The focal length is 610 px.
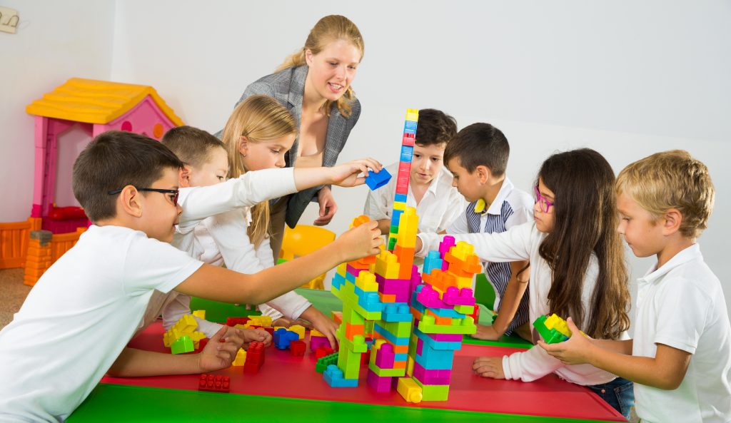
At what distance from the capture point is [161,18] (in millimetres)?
3725

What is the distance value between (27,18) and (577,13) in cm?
306

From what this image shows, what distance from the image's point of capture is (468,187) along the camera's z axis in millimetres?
2164

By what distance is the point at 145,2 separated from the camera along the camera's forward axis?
12.3 feet

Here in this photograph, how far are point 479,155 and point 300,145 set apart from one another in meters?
0.80

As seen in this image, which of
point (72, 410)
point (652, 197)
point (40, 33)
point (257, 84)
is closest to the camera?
point (72, 410)

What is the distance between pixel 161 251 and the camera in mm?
1141

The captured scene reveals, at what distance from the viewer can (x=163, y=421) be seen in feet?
3.55

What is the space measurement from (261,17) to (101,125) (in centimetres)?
116

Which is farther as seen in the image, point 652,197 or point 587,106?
point 587,106

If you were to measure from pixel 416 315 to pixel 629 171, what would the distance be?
0.59m

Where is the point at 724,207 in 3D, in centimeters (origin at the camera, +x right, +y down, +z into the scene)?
(217, -3, 370)

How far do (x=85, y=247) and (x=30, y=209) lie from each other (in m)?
2.63

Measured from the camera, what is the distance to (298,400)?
1200 mm

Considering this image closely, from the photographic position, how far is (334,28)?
7.41 ft

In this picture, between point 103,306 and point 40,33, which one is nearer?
point 103,306

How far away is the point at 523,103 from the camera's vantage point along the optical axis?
3.67 metres

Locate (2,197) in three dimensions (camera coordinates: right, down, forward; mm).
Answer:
(-1913, -75, 3232)

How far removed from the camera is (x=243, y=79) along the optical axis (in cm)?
368

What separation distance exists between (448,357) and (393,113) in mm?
2564

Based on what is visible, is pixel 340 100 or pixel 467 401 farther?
pixel 340 100

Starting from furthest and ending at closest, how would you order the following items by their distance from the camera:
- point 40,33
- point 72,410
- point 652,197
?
point 40,33 > point 652,197 > point 72,410

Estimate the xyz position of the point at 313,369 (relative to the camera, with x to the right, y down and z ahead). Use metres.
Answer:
(-0.12, 0.35, 1.37)
